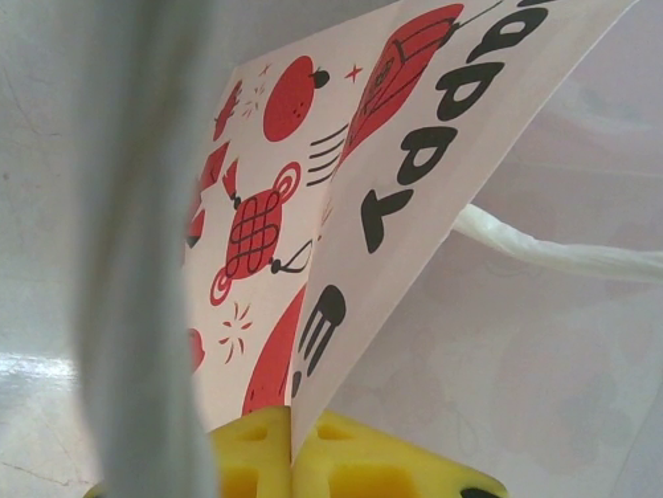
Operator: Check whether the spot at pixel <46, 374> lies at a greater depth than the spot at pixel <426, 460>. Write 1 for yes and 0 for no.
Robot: 1
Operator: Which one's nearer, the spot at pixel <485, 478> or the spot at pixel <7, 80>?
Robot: the spot at pixel <485, 478>
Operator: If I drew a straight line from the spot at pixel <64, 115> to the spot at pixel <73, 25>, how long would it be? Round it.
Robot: approximately 5 centimetres
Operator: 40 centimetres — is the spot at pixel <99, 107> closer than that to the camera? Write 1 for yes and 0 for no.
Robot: 1
